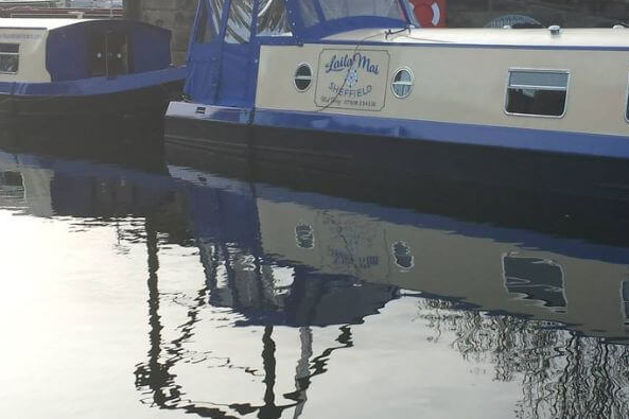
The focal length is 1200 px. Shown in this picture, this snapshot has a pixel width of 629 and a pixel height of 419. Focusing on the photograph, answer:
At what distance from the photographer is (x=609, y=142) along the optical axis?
13.6 metres

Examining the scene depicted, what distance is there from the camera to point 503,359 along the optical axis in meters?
8.11

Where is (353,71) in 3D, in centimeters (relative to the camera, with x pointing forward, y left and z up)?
(1650, -54, 190)

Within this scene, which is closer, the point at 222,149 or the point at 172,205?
the point at 172,205

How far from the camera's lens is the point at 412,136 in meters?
15.5

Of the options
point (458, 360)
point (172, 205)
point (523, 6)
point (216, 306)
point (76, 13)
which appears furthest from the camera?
point (76, 13)

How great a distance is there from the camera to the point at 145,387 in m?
7.56

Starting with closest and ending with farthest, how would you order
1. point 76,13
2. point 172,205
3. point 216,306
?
1. point 216,306
2. point 172,205
3. point 76,13

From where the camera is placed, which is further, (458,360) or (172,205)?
(172,205)

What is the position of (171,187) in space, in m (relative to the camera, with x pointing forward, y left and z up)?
(15.72, 1.89, 0.29)

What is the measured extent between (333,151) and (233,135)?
6.34 ft

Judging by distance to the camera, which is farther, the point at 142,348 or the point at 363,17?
the point at 363,17

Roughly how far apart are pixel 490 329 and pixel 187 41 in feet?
58.4

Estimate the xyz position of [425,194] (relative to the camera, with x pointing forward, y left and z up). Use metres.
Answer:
(14.81, -1.37, 0.18)

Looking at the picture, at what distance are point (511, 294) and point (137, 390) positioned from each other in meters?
3.59

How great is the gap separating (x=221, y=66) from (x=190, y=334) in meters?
9.99

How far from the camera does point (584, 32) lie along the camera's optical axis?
15161 mm

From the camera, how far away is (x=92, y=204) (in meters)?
14.3

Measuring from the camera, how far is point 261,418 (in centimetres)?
704

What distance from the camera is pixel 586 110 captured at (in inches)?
552

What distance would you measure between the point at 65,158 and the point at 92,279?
27.4ft

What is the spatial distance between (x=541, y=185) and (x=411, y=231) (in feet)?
8.07

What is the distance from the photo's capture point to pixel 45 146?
19868 millimetres
